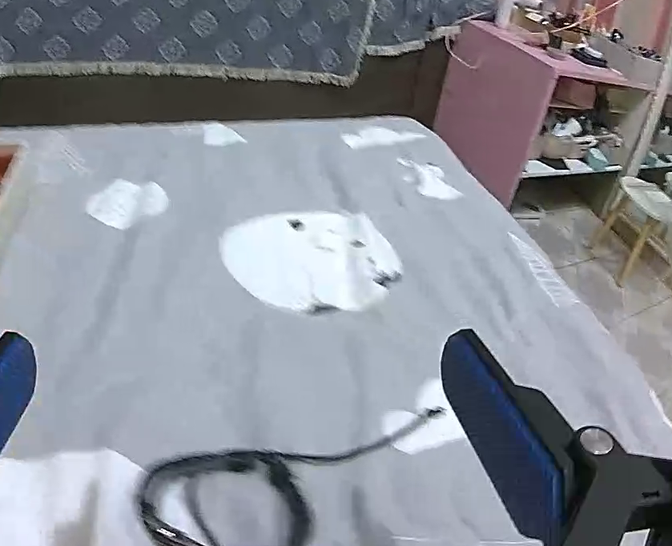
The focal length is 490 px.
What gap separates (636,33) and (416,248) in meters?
2.080

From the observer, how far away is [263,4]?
1.353 m

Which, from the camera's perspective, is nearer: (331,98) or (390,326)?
(390,326)

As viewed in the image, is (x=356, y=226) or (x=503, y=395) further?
(x=356, y=226)

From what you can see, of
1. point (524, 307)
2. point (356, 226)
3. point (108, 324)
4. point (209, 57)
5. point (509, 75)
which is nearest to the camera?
point (108, 324)

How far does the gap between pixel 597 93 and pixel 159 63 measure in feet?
5.278

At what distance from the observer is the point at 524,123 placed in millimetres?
1526

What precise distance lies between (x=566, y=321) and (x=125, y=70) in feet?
4.709

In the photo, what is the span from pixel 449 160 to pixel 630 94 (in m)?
1.827

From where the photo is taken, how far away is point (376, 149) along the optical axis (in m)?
0.437

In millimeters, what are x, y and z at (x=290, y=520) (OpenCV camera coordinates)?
(-14, 103, 187)

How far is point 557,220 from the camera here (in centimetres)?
187.0

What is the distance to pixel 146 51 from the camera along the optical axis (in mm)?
1300

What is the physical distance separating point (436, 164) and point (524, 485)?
0.379m

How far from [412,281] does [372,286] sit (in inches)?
1.08

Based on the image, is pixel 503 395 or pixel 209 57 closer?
pixel 503 395

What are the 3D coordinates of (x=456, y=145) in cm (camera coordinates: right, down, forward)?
(48.2, -47.8, 185.6)

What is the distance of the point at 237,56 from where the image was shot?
1.432 metres

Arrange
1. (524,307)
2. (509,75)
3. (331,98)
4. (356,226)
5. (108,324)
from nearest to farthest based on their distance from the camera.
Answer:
(108,324) < (524,307) < (356,226) < (509,75) < (331,98)

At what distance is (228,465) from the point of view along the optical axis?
20.1 cm

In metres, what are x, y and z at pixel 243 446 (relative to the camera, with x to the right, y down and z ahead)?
(-0.039, 0.079, 0.212)

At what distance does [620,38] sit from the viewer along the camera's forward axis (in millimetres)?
1589

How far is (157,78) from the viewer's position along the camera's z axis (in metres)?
1.381
